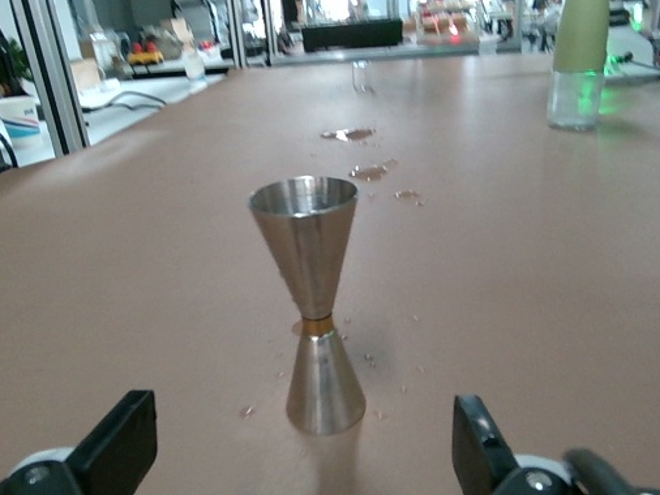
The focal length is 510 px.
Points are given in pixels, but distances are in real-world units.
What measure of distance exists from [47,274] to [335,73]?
1315 millimetres

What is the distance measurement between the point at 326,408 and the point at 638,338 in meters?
0.19

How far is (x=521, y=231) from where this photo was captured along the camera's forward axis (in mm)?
440

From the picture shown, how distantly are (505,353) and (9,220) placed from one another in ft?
1.73

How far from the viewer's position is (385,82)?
1324 mm

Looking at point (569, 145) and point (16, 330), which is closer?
point (16, 330)

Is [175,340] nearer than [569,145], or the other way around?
[175,340]

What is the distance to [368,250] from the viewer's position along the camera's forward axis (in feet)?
1.40

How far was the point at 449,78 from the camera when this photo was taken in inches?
51.02

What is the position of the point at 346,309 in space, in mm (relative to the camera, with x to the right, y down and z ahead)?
(11, 42, 347)

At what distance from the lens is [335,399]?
25.3 centimetres

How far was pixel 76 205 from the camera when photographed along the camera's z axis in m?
0.58

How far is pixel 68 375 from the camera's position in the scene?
30.2cm

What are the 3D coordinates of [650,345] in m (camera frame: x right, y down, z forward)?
(0.184, 0.056, 0.287)

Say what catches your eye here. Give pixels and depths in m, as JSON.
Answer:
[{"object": "tall pale yellow-green bottle", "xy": [581, 35], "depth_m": 0.689}, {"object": "silvery hourglass measuring cup", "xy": [313, 302], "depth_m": 0.228}]

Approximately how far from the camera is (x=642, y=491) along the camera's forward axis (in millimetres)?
102

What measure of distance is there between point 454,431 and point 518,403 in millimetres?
123

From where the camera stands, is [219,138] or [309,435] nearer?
[309,435]
